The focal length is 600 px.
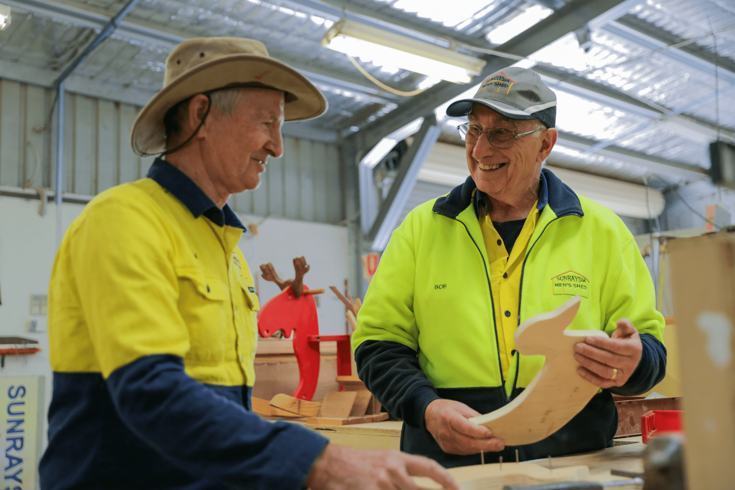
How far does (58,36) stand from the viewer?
17.3ft

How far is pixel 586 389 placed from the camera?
4.33 ft

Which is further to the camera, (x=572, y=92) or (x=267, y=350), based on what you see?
(x=572, y=92)

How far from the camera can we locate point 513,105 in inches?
65.2

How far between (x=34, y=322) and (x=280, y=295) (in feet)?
9.69

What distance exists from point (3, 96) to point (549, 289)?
224 inches

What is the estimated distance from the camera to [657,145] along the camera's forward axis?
8.59 metres

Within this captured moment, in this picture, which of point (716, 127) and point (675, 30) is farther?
point (716, 127)

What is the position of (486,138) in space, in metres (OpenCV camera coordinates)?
(0.34, -0.30, 1.72)

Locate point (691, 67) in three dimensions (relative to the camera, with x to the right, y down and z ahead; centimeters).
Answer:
(329, -180, 612)

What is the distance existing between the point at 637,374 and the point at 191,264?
1.05m

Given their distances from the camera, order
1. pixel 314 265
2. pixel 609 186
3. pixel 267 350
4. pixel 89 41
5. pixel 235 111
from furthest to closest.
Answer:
pixel 609 186
pixel 314 265
pixel 89 41
pixel 267 350
pixel 235 111

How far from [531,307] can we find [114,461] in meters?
0.99

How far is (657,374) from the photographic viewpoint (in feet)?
4.83

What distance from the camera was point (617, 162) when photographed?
9078mm

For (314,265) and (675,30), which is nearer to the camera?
(675,30)

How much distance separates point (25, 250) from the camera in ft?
17.4

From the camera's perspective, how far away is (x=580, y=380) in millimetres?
1294

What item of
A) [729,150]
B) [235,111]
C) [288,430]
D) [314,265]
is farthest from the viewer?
[314,265]

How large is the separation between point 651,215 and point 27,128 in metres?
8.64

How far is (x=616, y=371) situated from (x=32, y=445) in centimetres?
479

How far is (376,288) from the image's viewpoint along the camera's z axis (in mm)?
1673

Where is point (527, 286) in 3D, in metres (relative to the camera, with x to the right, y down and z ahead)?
(0.40, 0.10, 1.53)
